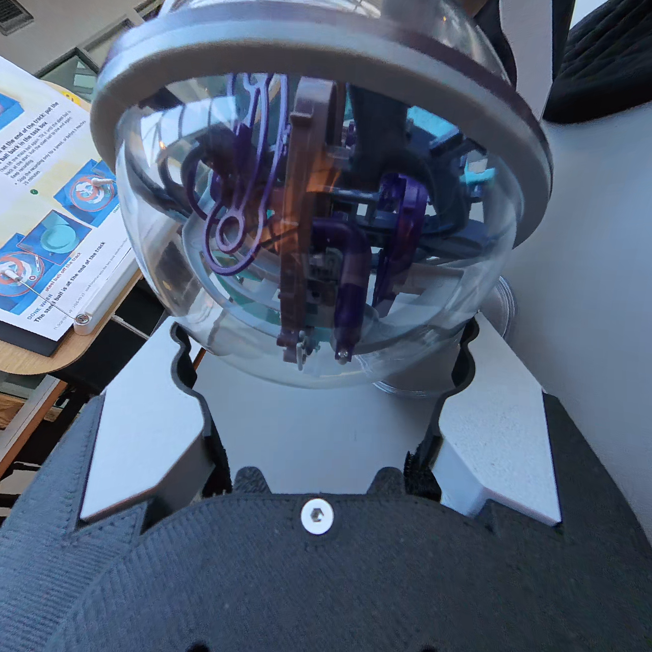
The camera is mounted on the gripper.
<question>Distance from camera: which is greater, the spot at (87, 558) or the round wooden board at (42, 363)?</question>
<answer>round wooden board at (42, 363)</answer>
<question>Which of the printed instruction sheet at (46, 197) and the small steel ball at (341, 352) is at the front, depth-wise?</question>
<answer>small steel ball</answer>
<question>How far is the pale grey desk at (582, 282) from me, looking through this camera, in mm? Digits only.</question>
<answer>144</answer>
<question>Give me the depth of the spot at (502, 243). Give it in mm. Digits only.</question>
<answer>84</answer>
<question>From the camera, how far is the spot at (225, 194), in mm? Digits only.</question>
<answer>72</answer>
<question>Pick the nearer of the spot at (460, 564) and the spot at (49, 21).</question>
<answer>spot at (460, 564)</answer>
